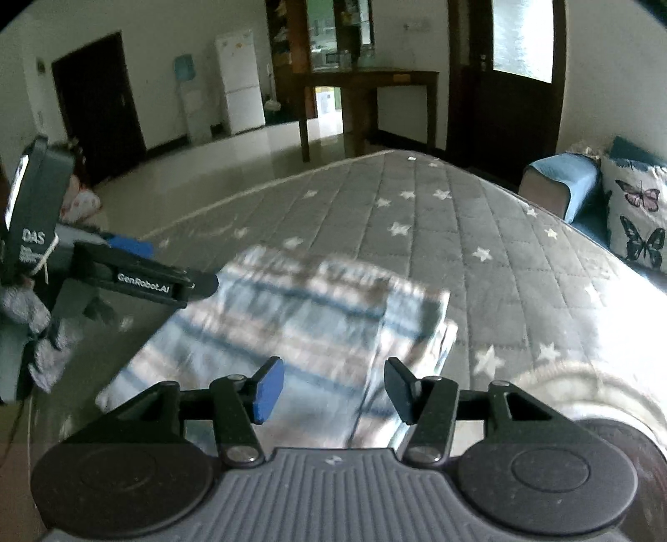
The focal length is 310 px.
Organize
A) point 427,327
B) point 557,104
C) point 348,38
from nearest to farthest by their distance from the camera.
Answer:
point 427,327 < point 557,104 < point 348,38

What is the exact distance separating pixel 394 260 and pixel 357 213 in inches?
4.33

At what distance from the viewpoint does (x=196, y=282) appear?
0.684ft

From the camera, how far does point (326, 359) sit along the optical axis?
195 mm

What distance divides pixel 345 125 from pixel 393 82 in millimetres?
1399

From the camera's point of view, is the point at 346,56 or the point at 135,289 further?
the point at 346,56

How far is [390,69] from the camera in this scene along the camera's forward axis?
186.0 cm

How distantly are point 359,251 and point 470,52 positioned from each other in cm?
229.6

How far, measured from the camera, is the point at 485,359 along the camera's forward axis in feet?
0.734

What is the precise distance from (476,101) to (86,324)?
8.096 ft

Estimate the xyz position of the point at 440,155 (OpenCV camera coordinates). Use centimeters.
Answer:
(82.2, -104.2, 215.7)

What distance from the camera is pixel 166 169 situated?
9.747 feet

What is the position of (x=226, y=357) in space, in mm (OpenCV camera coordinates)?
(-77, 48, 207)

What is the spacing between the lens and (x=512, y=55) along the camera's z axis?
57.71 inches

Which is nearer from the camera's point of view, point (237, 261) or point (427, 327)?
point (427, 327)

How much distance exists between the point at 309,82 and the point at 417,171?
1973mm

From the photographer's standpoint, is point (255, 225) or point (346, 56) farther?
point (346, 56)

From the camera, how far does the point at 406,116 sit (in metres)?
2.233

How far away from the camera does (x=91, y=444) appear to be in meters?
0.047

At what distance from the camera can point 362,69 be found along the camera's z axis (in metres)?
1.729

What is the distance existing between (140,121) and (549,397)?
185.38 inches

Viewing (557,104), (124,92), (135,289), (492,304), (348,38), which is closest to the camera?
(135,289)

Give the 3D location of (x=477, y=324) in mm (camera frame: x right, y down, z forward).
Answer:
(125, 31, 251)
